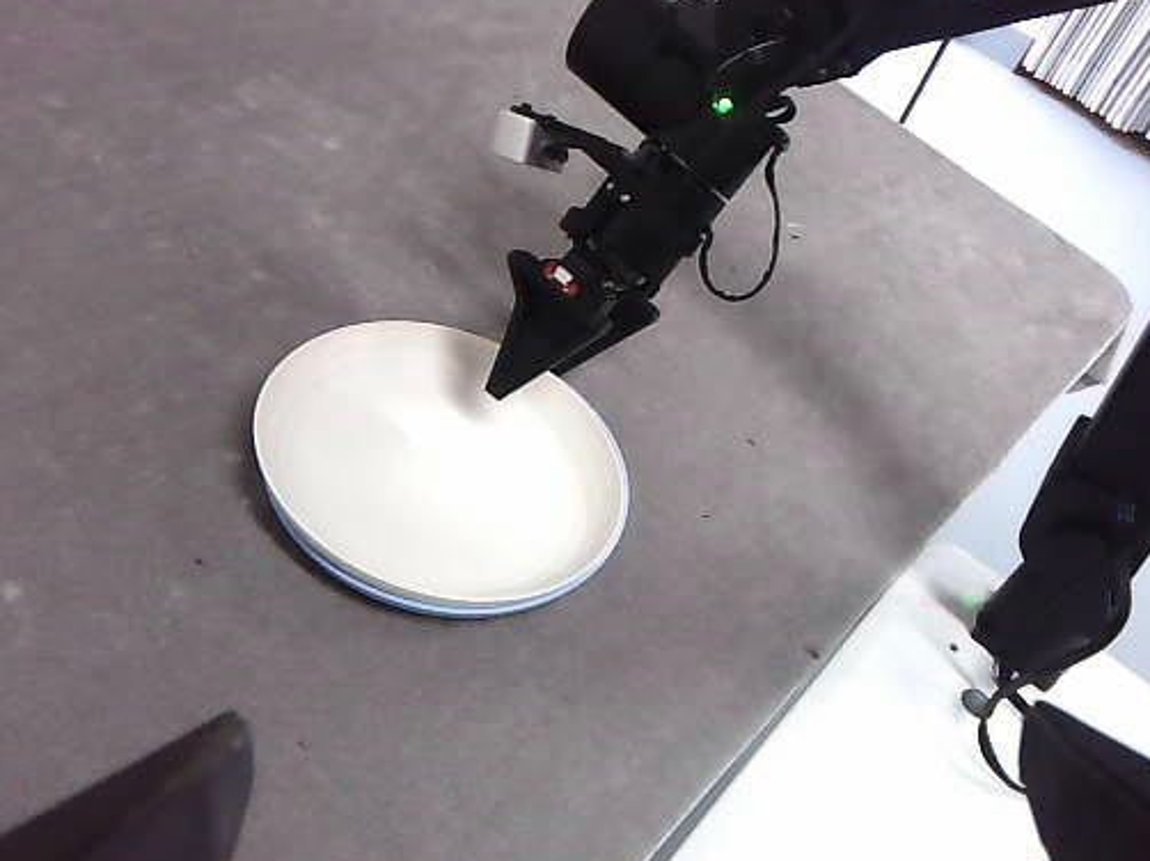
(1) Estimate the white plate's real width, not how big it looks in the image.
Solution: 204mm.
